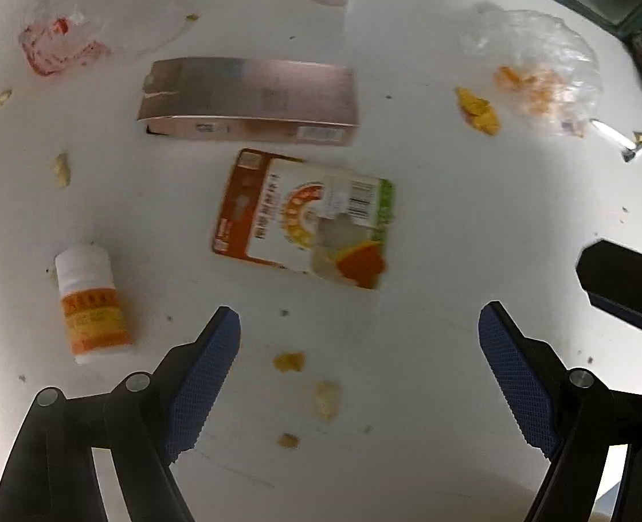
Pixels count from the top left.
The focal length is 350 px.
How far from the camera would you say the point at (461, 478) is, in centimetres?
Estimated at 23.4 cm.
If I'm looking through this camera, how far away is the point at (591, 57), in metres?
I'd estimate 0.265 m.
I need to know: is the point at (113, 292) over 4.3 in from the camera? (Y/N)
Y.
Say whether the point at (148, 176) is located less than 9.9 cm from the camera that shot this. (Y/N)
N.
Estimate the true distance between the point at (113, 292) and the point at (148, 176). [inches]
Looks like 3.7 in.
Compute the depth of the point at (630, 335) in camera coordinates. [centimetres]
The point at (630, 335) sits about 29.4 cm away.
